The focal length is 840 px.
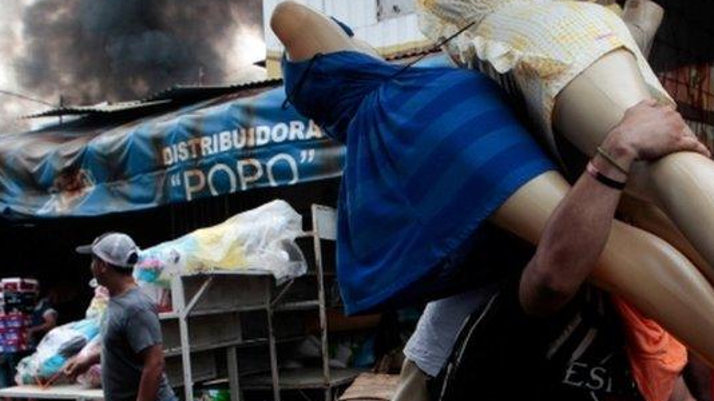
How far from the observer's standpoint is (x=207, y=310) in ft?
18.4

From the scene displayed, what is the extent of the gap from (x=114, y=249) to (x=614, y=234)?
3.83 meters

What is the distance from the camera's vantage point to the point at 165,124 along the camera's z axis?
7.87 meters

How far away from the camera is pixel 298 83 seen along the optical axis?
5.70 ft

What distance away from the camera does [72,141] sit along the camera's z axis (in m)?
8.76

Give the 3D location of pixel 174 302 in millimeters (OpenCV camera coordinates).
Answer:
(-1166, 660, 5425)

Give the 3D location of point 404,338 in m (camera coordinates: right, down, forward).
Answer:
(0.39, 1.14, 6.81)

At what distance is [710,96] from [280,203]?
11.1 feet

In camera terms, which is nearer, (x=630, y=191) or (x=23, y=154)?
(x=630, y=191)

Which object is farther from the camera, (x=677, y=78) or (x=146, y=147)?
(x=146, y=147)

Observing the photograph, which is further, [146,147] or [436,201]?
[146,147]

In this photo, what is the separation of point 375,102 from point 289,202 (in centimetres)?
678

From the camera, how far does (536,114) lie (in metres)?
1.42

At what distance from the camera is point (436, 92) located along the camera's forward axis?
1486 millimetres

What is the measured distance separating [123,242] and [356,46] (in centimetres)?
337

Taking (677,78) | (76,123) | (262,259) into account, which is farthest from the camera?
(76,123)

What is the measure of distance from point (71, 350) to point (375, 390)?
2.22m

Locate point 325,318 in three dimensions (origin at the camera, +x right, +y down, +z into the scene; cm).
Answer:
(-24, 90, 636)

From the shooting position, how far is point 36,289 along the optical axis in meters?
9.69

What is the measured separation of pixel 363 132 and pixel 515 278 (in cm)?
40

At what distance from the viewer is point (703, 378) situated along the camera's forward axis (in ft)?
10.4

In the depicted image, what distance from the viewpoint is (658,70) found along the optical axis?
3.73 meters

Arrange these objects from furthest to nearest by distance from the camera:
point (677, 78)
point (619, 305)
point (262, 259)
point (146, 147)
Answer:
point (146, 147)
point (262, 259)
point (677, 78)
point (619, 305)
